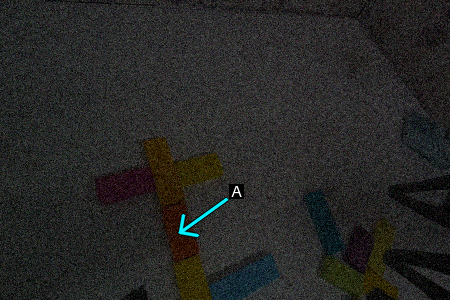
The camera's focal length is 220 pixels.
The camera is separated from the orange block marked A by 26.7 cm.
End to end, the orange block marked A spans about 6.1 cm.
